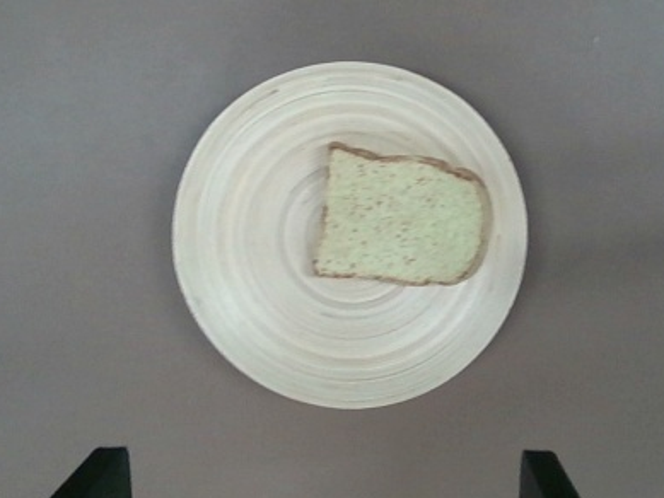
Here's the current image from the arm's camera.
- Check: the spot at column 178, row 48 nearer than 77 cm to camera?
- Yes
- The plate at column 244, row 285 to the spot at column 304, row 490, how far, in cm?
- Roughly 21.5 cm.
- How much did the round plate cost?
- The photo doesn't show what the plate cost, so I can't tell.
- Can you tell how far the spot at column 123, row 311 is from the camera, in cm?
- The depth is 62.2 cm.
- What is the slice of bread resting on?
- A pale round plate.
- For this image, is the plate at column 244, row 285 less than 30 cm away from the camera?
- No
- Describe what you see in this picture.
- A slice of bread with a brown crust lies on a pale round plate on a plain grey-brown surface, with two dark gripper tips at the bottom edge.
